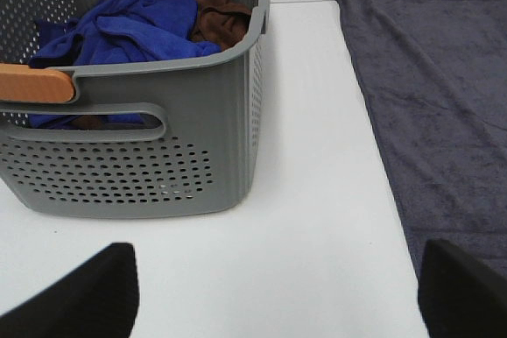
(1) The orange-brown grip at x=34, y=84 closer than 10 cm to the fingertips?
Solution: Nope.
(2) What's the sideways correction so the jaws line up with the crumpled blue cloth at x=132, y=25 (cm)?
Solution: It's 15.4 cm to the left.
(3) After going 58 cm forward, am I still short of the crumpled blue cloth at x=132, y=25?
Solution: Nope.
